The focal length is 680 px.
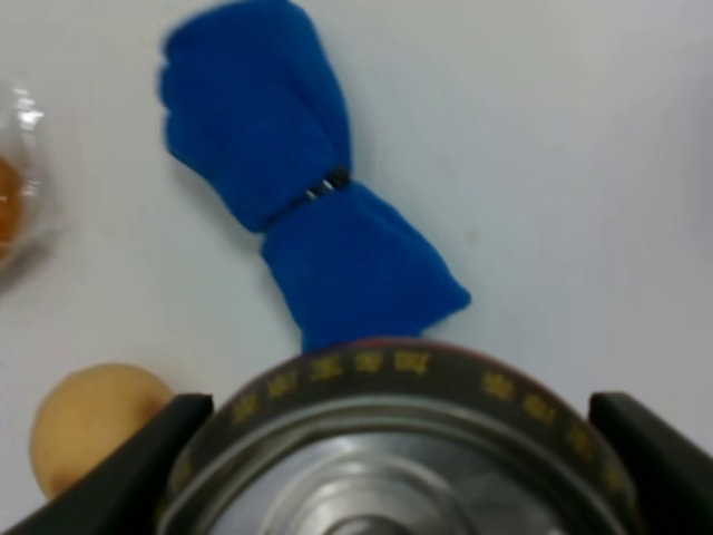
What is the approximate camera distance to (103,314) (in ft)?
1.047

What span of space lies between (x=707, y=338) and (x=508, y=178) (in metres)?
0.095

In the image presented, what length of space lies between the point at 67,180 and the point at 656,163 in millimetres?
257

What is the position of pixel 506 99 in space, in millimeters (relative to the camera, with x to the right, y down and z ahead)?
(60, -65, 271)

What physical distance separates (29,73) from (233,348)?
165mm

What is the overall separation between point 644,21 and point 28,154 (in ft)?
0.894

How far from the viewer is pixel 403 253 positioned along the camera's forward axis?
24.0 cm

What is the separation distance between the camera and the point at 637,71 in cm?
25.8

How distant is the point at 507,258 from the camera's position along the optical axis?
0.274 metres

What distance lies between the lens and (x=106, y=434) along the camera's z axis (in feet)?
0.840

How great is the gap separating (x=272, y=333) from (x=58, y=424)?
9.0 centimetres

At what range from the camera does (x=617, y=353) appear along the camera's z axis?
0.865 feet

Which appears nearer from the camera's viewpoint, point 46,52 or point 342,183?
point 342,183

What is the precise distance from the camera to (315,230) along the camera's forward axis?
24.5 cm

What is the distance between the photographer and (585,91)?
10.38 inches

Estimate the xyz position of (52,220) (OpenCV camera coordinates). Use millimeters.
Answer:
(-143, -20, 324)

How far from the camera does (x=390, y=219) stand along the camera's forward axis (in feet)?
0.829

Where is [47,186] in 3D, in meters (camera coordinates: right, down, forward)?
(-0.146, -0.036, 0.324)

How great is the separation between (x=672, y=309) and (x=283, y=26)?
0.178 meters
